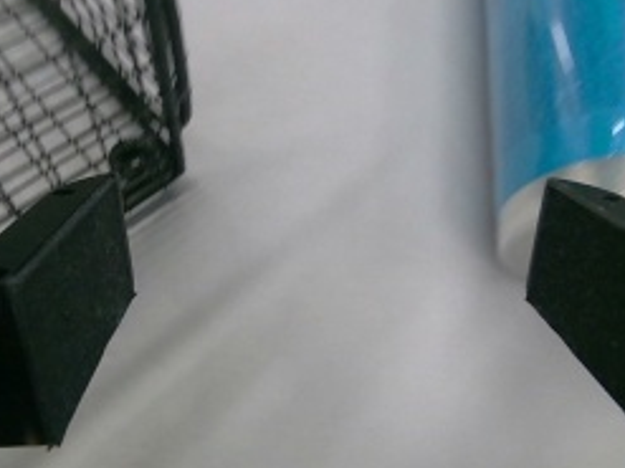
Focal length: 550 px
[request] Compute the depth of the spot at pixel (370, 342) in camera coordinates. [millimetres] Reply in plain English.
[reply] The camera depth at the spot at pixel (370, 342) is 165 mm.
[request] What's the depth of the spot at pixel (428, 8) in this frame (millimetres)? Reply in plain English.
[reply] The distance from the camera to the spot at pixel (428, 8) comes out to 223 mm.
[request] How far is the spot at pixel (198, 400) from where the picture was taken (millimetres)? Reply in plain English.
[reply] The distance between the lens and the spot at pixel (198, 400) is 153 mm.
